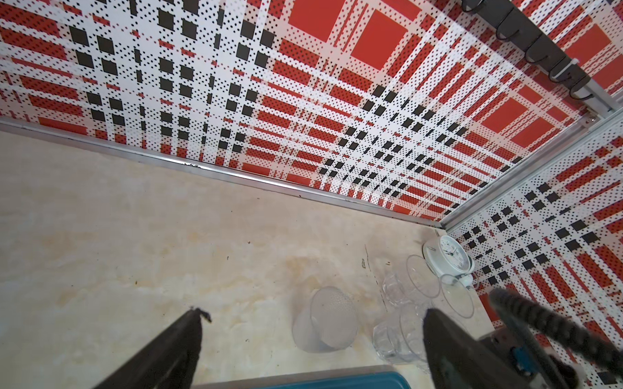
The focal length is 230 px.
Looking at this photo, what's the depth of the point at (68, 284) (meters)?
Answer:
0.303 metres.
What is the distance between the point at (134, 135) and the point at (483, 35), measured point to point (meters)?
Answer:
0.676 metres.
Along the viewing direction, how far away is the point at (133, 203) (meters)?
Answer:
0.395 metres.
